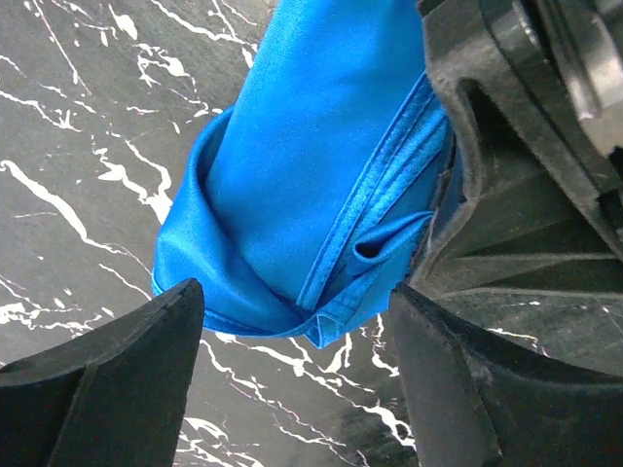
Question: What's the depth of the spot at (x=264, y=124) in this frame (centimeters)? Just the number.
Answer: 15.4

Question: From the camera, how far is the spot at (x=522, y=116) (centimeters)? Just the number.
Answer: 7.5

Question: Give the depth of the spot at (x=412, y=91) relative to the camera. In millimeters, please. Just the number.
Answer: 148

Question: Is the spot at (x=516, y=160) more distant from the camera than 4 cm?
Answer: yes

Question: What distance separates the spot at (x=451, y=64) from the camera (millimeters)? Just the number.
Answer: 72

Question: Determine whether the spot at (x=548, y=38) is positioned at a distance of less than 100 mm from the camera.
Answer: yes

